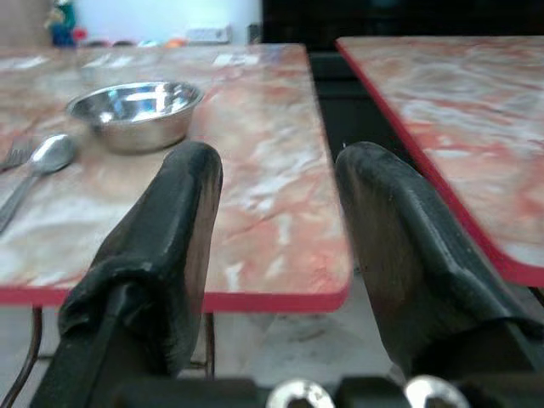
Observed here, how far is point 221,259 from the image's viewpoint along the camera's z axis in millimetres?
230

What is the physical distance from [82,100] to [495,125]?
46.5 cm

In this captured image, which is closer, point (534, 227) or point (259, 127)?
point (534, 227)

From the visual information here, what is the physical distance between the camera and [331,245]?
0.781 feet

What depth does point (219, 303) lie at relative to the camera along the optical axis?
0.21 m

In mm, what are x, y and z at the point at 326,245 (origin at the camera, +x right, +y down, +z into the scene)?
(38, 32, 238)

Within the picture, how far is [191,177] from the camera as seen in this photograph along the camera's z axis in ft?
0.23

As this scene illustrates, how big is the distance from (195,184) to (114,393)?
0.125 feet

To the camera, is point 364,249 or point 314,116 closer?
point 364,249

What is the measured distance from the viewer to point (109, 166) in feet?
1.12

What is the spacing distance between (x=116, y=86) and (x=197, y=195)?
37.6 cm

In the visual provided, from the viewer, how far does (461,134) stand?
0.38 m

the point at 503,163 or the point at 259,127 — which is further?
the point at 259,127

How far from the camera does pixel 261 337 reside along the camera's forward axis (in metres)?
0.92

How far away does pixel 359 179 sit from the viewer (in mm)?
82

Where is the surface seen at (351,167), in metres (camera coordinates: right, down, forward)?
(0.021, -0.008, 0.088)

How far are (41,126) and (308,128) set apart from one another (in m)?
0.33

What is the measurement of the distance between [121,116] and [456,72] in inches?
22.78

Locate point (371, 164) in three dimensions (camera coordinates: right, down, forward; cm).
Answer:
(2.3, -0.8, 7.9)

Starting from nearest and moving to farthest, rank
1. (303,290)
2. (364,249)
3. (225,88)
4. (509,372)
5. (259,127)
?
(509,372) < (364,249) < (303,290) < (259,127) < (225,88)

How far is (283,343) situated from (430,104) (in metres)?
0.70

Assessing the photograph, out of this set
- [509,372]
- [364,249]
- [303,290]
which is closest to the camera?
[509,372]

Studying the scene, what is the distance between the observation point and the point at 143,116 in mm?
391
